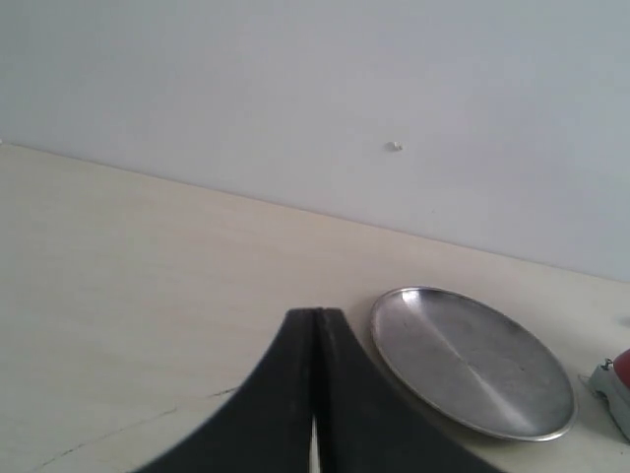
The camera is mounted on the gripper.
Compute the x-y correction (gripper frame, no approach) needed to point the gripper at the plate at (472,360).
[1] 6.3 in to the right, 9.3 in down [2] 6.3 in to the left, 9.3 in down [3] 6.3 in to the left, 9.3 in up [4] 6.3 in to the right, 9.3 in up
1
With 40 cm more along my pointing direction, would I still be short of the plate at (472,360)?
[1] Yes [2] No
2
